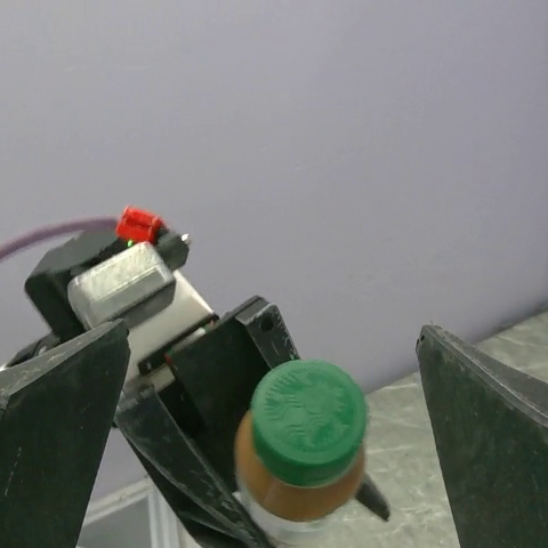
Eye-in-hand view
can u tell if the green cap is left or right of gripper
right

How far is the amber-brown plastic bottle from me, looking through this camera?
16.0 centimetres

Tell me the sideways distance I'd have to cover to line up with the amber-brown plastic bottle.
0.9 centimetres to the right

